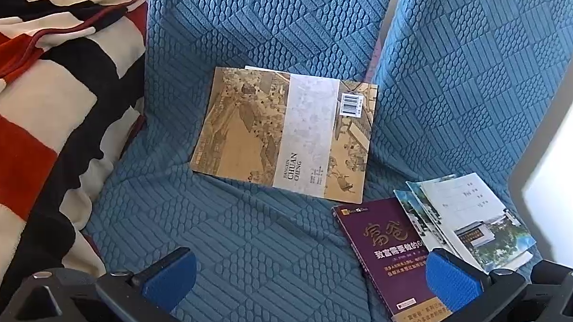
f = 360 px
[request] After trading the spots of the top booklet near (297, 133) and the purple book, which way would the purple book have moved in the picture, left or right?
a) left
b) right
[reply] a
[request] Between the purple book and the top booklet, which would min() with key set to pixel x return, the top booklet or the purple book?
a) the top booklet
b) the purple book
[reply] a
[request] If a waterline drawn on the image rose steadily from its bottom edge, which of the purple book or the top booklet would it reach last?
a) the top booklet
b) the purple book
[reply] a
